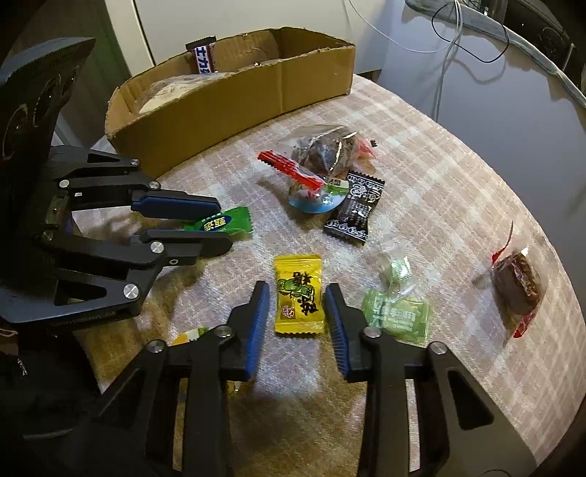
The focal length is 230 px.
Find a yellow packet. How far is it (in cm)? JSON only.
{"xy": [300, 312], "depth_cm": 11.5}
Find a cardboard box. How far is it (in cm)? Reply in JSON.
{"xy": [304, 66], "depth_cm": 16.4}
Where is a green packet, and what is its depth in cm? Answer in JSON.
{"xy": [234, 221], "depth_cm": 14.0}
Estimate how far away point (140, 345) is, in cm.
10.8
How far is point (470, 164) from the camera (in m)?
0.173
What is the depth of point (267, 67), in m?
0.146
